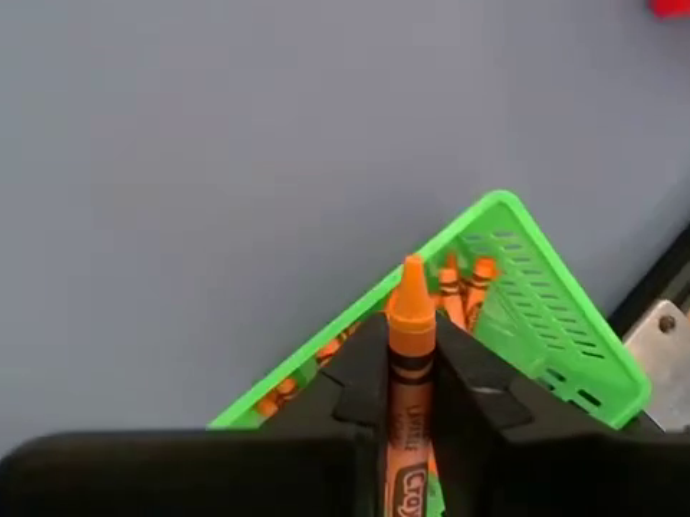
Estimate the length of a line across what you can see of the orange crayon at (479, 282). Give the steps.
Physical size ≈ 3.2 cm
Edges: (465, 318), (490, 257)
Apparent size = √((490 − 465)² + (318 − 257)²) = 66 px
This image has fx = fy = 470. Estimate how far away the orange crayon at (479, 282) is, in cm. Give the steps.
Depth = focal length × physical size ÷ apparent size = 470 × 3.2 ÷ 66 = 22.8 cm
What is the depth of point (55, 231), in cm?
20.7
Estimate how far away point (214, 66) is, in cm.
21.0
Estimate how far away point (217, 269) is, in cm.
22.0
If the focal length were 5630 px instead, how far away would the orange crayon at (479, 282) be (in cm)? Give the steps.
Depth = focal length × physical size ÷ apparent size = 5630 × 3.2 ÷ 66 = 273.0 cm
